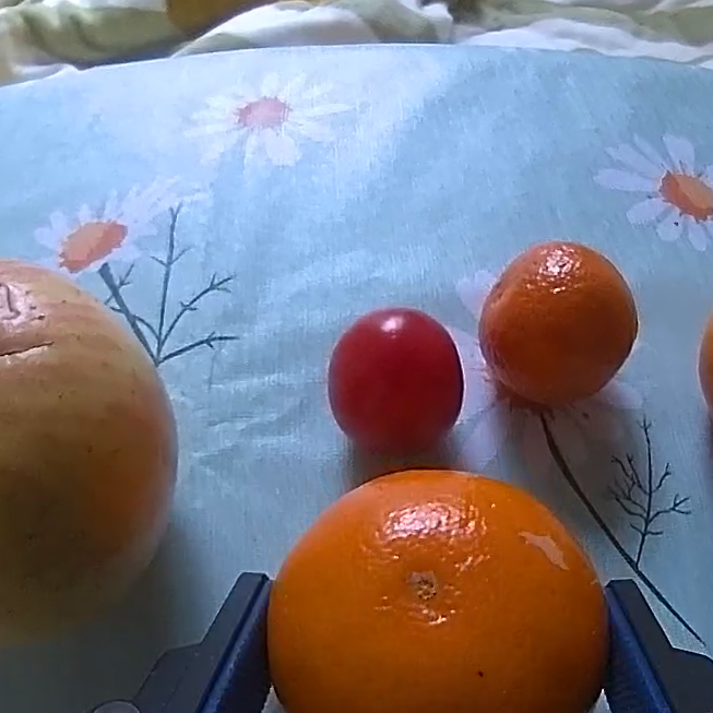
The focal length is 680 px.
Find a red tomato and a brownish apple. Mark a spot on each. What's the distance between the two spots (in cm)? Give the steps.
Red tomato: at (396, 379), depth ≈ 13.3 cm
Brownish apple: at (3, 450), depth ≈ 8.2 cm
Gap in the image plane ≈ 5.6 cm
Depth gap = 13.3 - 8.2 = 5.1 cm
Straight-line distance = √(gap in the image plane² + depth gap²) = √(5.6² + 5.1²) = 7.6 cm
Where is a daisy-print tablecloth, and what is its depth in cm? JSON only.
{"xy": [446, 166], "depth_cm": 20.1}
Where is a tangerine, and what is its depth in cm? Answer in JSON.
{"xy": [560, 324], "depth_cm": 14.0}
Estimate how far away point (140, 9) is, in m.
0.506
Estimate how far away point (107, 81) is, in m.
0.217
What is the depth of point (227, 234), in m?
0.181
